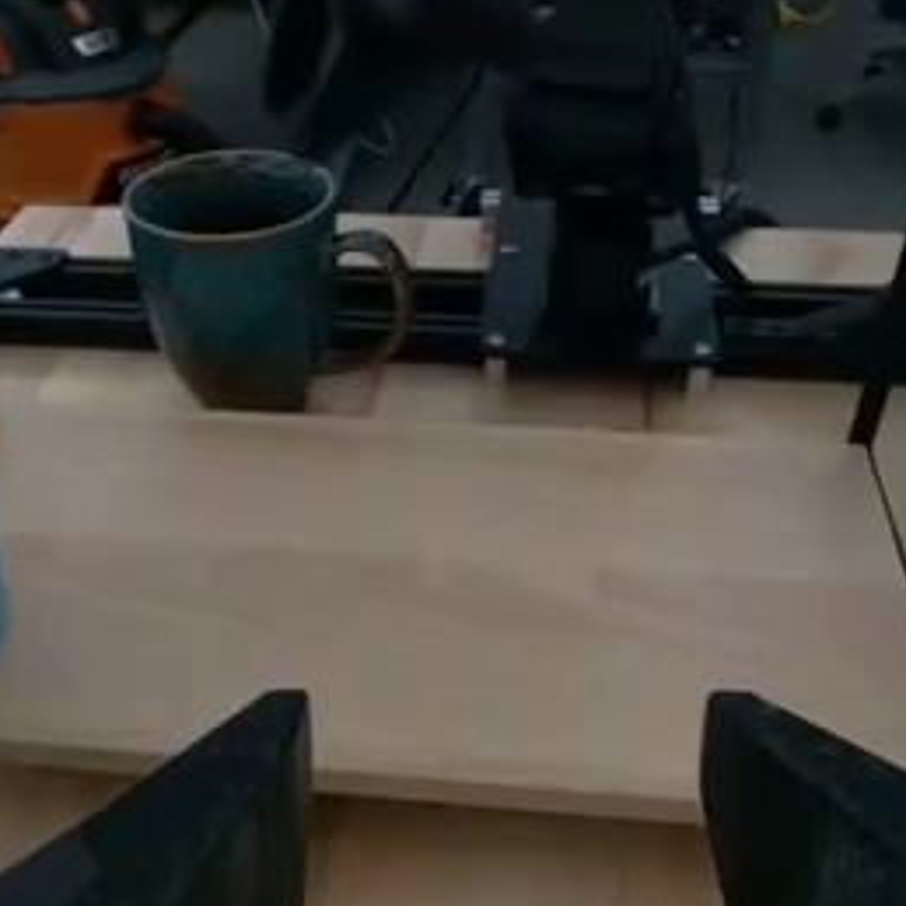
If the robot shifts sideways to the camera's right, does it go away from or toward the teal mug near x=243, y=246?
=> away from
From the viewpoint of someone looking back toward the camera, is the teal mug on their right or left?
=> right
